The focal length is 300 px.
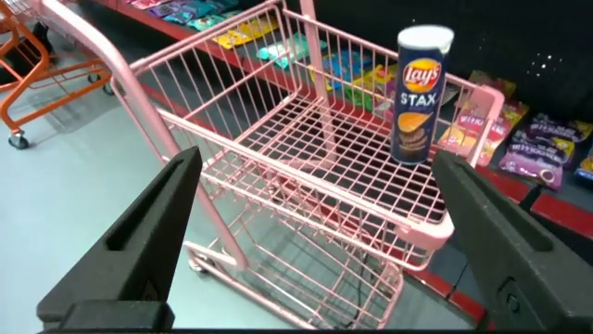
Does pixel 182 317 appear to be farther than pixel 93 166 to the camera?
No

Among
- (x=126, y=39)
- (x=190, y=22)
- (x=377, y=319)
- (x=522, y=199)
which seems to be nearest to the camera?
(x=522, y=199)

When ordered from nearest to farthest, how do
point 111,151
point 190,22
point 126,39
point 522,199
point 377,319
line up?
point 522,199 → point 377,319 → point 190,22 → point 111,151 → point 126,39

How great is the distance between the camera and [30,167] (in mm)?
1416

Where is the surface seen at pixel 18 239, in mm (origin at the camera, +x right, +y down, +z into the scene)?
(-1077, 263, 1164)

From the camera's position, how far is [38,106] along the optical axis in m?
1.735

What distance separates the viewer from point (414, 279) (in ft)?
3.011

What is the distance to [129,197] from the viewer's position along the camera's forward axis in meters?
1.262

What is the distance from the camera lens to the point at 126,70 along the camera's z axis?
0.362m

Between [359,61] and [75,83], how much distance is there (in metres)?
1.830

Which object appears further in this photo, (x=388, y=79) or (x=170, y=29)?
(x=170, y=29)

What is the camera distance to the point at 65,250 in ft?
3.678

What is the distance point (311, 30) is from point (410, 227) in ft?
1.560

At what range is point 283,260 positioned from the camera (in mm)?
1005

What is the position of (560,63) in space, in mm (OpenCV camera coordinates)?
(600, -246, 682)

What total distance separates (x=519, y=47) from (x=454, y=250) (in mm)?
588

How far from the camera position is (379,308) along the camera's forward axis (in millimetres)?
872

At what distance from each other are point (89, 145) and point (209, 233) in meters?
0.912

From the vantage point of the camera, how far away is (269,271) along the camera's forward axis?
0.967 m

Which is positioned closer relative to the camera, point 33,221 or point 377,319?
point 377,319

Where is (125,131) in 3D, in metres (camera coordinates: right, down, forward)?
(-0.872, -0.207, 1.539)

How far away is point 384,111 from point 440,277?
0.528 metres

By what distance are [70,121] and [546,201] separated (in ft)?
6.614
